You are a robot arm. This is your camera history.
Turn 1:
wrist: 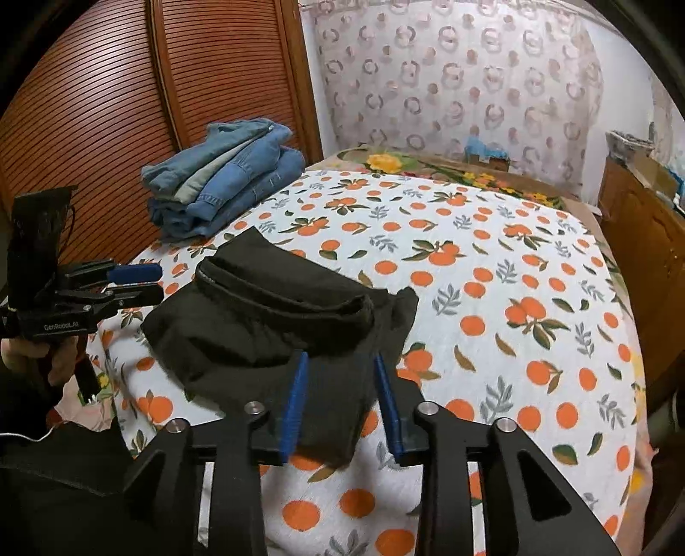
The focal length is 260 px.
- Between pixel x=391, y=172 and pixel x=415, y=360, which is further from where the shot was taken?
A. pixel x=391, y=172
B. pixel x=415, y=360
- A
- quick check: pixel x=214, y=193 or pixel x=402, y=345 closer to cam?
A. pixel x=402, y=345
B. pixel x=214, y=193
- A
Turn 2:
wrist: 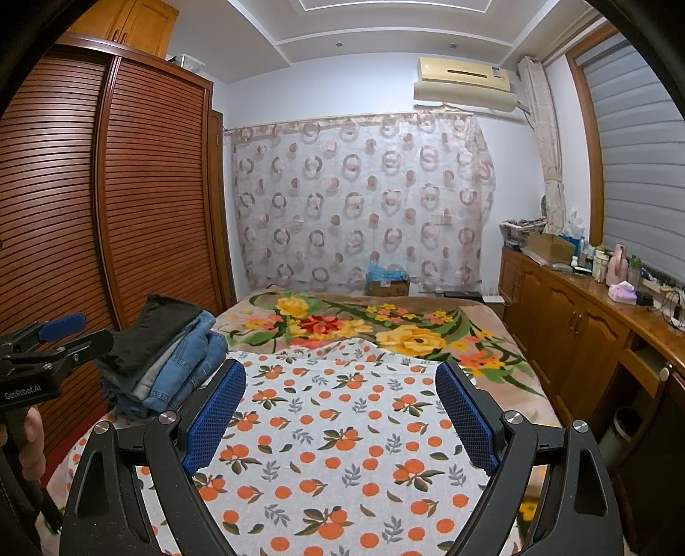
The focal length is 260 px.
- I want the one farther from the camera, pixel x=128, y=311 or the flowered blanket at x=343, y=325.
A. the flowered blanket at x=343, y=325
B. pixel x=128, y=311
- A
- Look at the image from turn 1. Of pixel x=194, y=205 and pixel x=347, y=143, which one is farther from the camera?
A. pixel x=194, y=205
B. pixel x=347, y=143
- B
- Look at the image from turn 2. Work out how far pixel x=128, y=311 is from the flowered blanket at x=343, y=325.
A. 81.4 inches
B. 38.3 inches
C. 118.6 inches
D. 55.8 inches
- B
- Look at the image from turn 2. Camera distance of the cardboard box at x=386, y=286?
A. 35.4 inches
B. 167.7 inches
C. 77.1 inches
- C
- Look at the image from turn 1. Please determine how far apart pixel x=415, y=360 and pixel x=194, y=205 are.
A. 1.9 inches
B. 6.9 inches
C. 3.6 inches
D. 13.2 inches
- D
